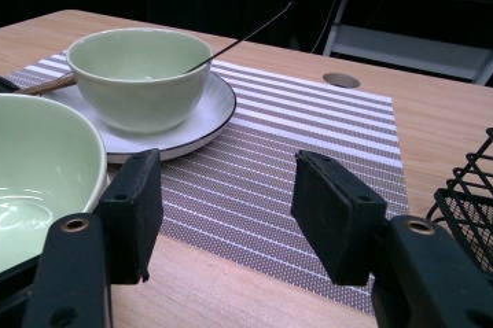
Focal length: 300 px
Suppose the bowl at (131, 63) moved straight down the image without any sideways drift. Would it end up in the right half of the frame?
no
Where, left or right, would the bowl at (131, 63) be in a left-right mirrored copy of the picture?
right
